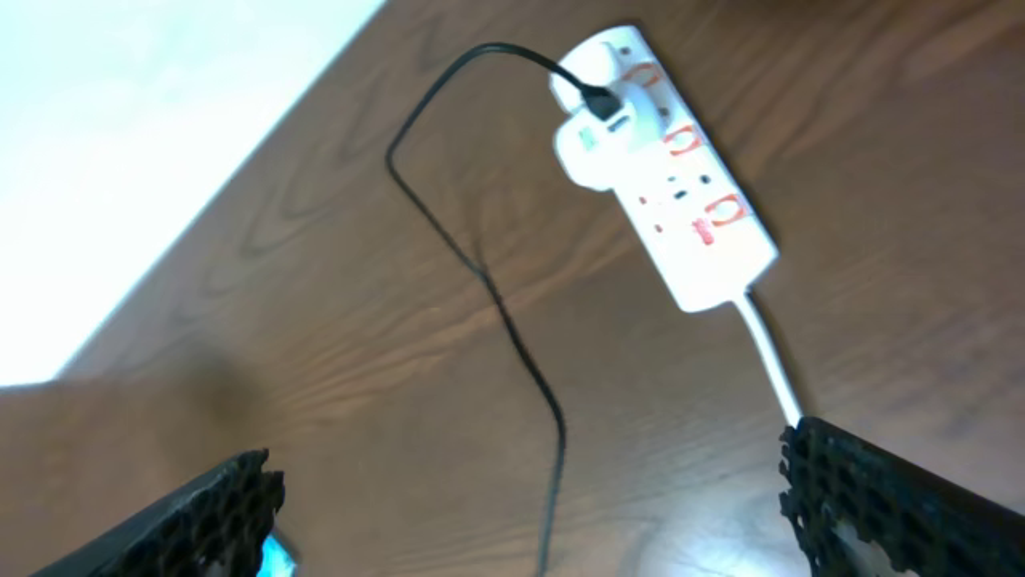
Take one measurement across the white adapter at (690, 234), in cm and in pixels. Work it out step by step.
Real size ≈ 26.0 cm
Edges: (569, 53), (785, 377)
Size in pixels = √((785 − 569)² + (377 − 53)²) = 389 px
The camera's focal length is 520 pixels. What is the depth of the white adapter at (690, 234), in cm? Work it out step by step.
Distance from the camera = focal length × real size ÷ size in pixels = 520 × 26.0 ÷ 389 = 34.8 cm
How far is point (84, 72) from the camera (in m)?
0.466
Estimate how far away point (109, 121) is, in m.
0.521
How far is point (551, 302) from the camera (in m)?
0.409
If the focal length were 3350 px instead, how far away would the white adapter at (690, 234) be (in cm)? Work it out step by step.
Distance from the camera = focal length × real size ÷ size in pixels = 3350 × 26.0 ÷ 389 = 223.9 cm
